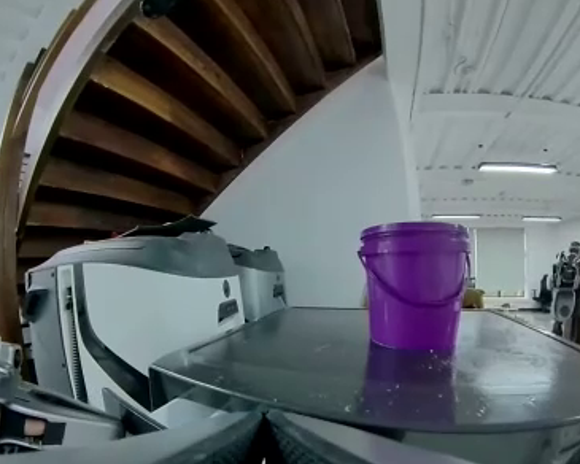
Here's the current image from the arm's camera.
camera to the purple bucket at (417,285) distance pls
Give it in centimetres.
It's roughly 29.4 centimetres from the lens.

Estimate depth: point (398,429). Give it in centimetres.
About 12.4 centimetres.

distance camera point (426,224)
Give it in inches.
I'd estimate 11.6 inches.

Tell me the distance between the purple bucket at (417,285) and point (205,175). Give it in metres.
Best guess: 1.758 metres.

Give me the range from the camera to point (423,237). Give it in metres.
Roughly 0.294 metres from the viewpoint.

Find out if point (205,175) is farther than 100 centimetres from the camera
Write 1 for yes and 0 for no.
1

